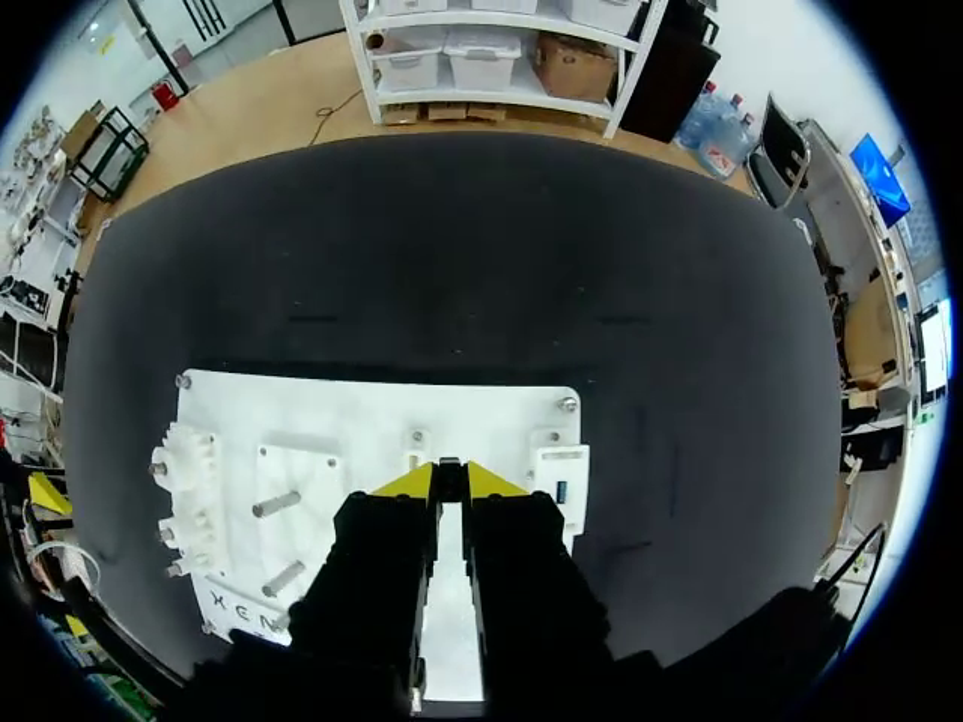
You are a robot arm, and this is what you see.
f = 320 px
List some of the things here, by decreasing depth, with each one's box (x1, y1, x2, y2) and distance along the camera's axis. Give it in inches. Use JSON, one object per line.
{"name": "cardboard box", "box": [427, 102, 466, 120], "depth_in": 42.6}
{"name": "cardboard box", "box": [468, 102, 507, 122], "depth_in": 42.2}
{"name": "white storage shelf", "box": [378, 57, 612, 119], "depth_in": 38.3}
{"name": "metal peg", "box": [253, 490, 301, 519], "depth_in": 4.7}
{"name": "metal peg", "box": [262, 561, 305, 597], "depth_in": 4.4}

